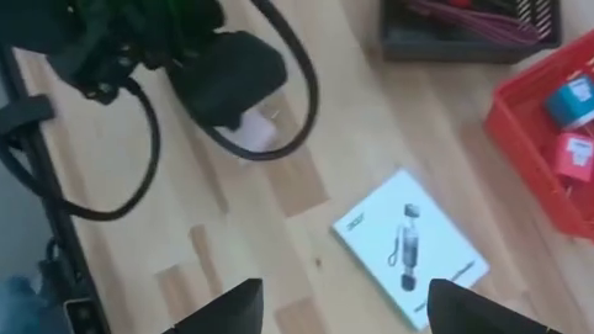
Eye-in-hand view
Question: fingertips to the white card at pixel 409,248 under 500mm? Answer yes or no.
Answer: yes

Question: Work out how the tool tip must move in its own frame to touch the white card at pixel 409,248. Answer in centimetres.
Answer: 7.8cm right, 8.9cm down, 22.9cm forward

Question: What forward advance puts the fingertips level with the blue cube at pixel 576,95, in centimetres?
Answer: around 27.2cm

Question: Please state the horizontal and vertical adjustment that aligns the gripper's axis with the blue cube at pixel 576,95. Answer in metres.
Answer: 0.224m right, 0.039m up

